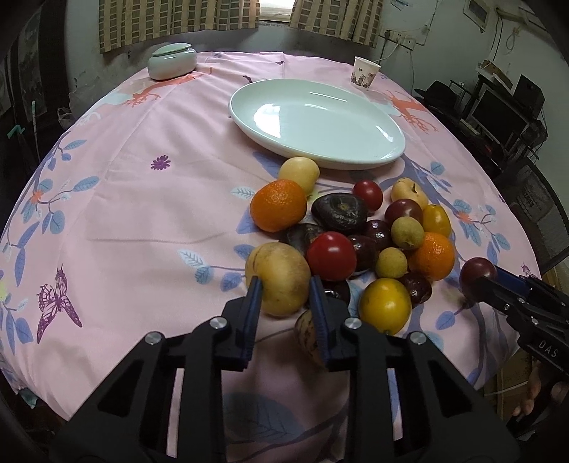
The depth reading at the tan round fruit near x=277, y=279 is 11.8 centimeters.
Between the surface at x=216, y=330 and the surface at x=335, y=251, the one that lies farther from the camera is the surface at x=335, y=251.
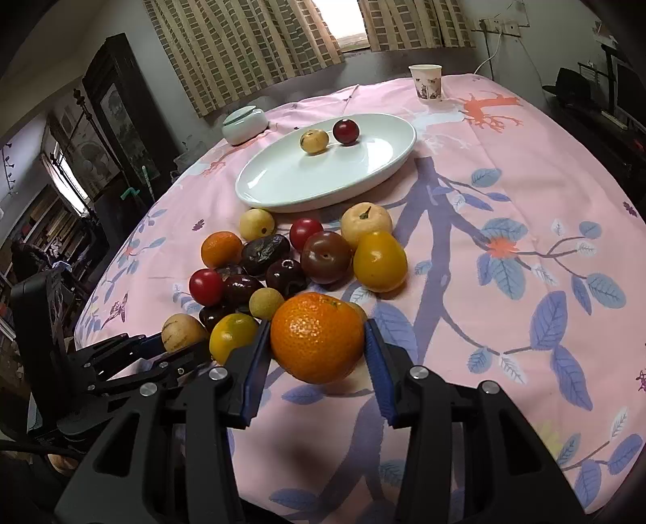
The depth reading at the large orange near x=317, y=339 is 10.0 centimeters.
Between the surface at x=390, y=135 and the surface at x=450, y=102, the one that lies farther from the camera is the surface at x=450, y=102.
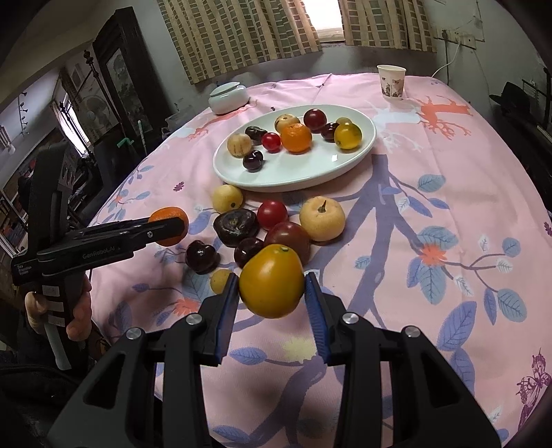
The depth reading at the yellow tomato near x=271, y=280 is 10.7 centimeters.
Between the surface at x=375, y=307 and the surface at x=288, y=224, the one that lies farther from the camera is the surface at x=288, y=224.
